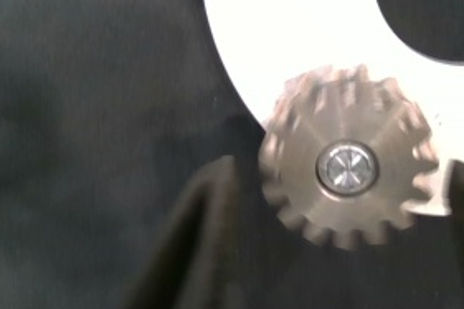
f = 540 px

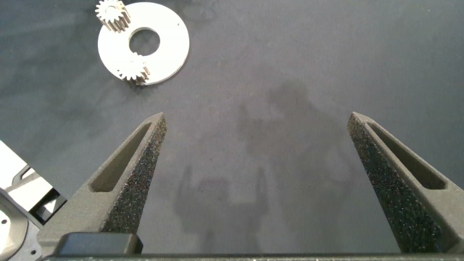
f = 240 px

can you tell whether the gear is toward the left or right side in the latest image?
Left.
